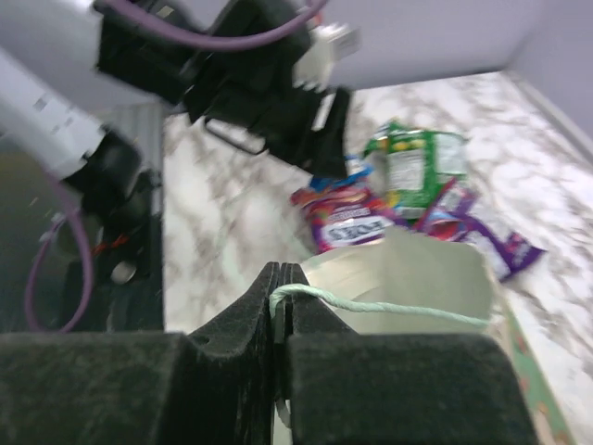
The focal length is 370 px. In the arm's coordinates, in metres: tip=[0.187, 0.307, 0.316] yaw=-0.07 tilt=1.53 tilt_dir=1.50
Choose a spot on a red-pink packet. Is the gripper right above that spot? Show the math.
Red-pink packet: pixel (458, 217)
Going straight down, the gripper lands at: (289, 411)
Gap right in the picture ≈ 0.223 m
Gap up in the picture ≈ 0.217 m
Picture right, in the arm's axes = (cos(yaw), sin(yaw)) = (cos(-0.07), sin(-0.07)) = (0.998, -0.070)
Picture up, in the arm's axes = (-sin(yaw), cos(yaw)) = (0.070, 0.998)
Move = gap right × picture right + gap up × picture up = 0.223 × (0.998, -0.070) + 0.217 × (0.070, 0.998) = (0.238, 0.201) m
New position = tip + move = (0.187, 0.307) + (0.238, 0.201) = (0.425, 0.508) m
Distance to move = √(0.238² + 0.201²) = 0.312 m
Lined up (within 0.02 m)? 0.312 ≥ 0.02, so no
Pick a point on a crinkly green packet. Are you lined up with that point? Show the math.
Crinkly green packet: pixel (424, 158)
Going straight down, the gripper lands at: (289, 411)
Gap right in the picture ≈ 0.192 m
Gap up in the picture ≈ 0.306 m
Picture right, in the arm's axes = (cos(yaw), sin(yaw)) = (cos(-0.07), sin(-0.07)) = (0.998, -0.070)
Picture up, in the arm's axes = (-sin(yaw), cos(yaw)) = (0.070, 0.998)
Move = gap right × picture right + gap up × picture up = 0.192 × (0.998, -0.070) + 0.306 × (0.070, 0.998) = (0.213, 0.292) m
New position = tip + move = (0.187, 0.307) + (0.213, 0.292) = (0.400, 0.599) m
Distance to move = √(0.213² + 0.292²) = 0.361 m
Lined up (within 0.02 m)? 0.361 ≥ 0.02, so no
